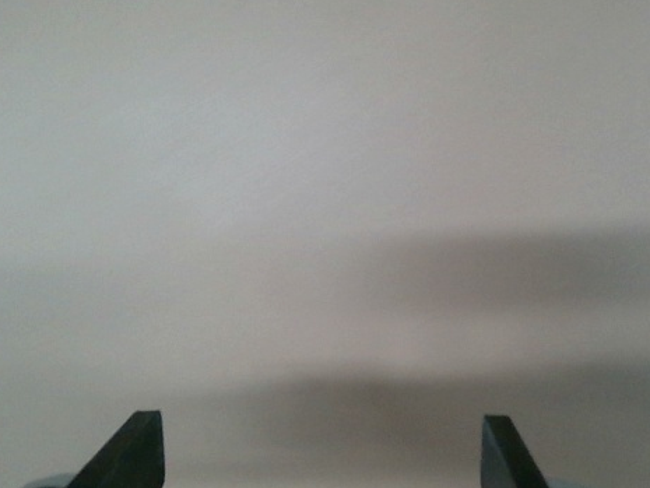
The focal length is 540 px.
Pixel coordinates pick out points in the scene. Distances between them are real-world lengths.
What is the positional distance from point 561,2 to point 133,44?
0.572 feet

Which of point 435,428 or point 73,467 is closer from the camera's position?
point 435,428

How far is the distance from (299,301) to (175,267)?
56 mm

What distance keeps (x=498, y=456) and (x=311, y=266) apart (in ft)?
0.380

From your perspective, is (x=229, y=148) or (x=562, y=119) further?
(x=229, y=148)

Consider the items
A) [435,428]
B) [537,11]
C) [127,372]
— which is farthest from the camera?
[127,372]

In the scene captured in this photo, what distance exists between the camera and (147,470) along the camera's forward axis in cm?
14.3

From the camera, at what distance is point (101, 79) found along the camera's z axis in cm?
23.4

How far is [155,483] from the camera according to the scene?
149 millimetres

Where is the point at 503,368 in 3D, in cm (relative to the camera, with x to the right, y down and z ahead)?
(7.2, 5.0, 21.4)

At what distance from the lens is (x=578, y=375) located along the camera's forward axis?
20.9 cm

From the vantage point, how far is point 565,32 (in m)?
0.199

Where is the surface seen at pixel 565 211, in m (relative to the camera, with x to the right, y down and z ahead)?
(0.094, -0.013, 0.204)

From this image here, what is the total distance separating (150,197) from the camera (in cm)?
23.5

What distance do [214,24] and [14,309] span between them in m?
0.154

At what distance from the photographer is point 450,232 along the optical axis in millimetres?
213

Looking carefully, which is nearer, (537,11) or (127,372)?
(537,11)

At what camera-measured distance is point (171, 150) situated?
0.232 meters

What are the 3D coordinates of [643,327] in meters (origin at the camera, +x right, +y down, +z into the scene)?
(0.124, 0.033, 0.203)

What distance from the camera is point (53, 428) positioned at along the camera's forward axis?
0.830 ft

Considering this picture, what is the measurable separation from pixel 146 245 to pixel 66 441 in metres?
0.098

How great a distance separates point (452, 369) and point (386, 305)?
3.7cm

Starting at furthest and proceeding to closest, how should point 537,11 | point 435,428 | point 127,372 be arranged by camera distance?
1. point 127,372
2. point 435,428
3. point 537,11
